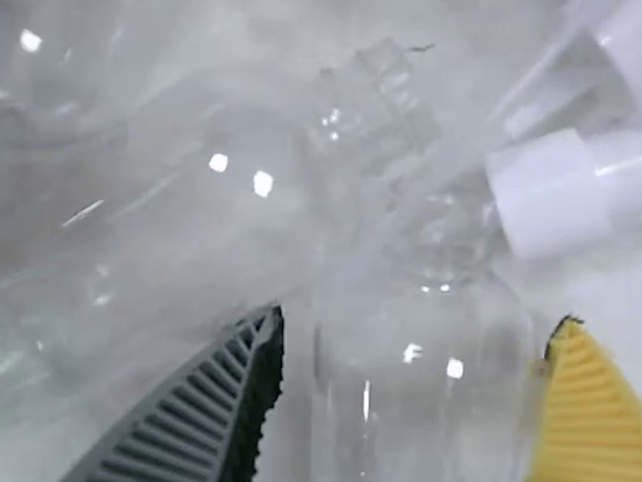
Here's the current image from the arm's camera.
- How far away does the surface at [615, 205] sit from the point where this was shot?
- ~0.093 m
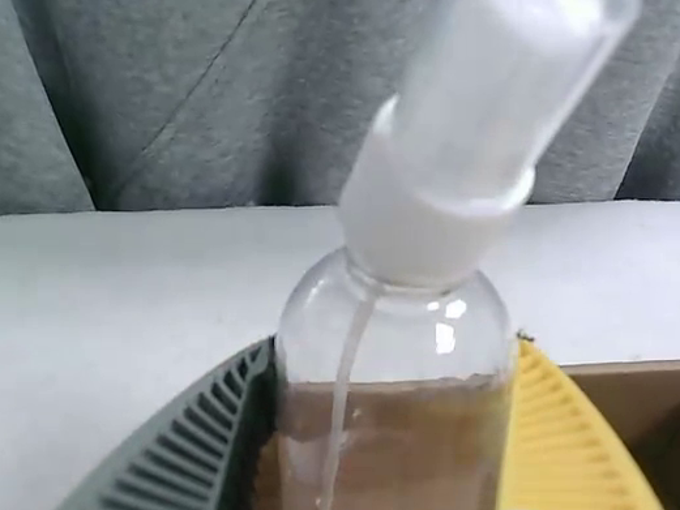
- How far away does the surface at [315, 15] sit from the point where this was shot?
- ~0.293 m
